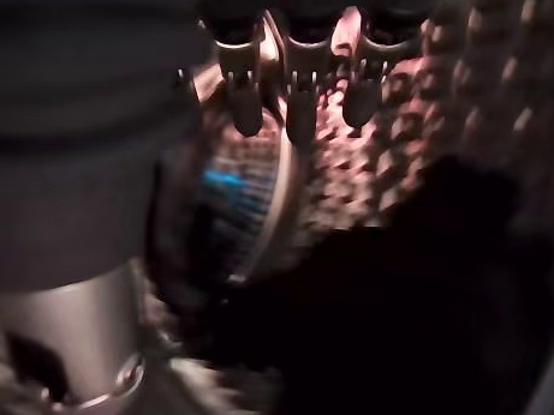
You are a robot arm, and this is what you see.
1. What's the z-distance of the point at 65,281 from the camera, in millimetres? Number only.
67
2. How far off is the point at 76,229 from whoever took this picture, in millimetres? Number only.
63
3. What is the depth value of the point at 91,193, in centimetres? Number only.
6.0
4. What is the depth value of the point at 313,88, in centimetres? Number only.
14.3
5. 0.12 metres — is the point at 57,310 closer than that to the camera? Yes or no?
yes
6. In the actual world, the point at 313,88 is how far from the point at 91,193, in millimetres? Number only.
102
